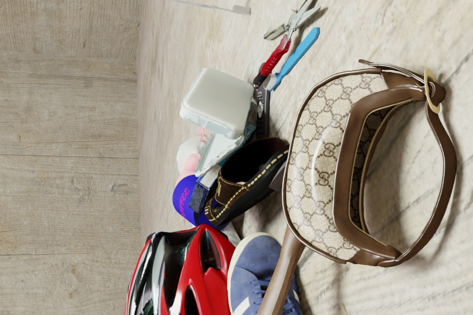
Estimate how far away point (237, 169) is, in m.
0.664
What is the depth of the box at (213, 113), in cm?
78.2
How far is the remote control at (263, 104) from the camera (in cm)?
78.2
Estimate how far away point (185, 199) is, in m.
0.851
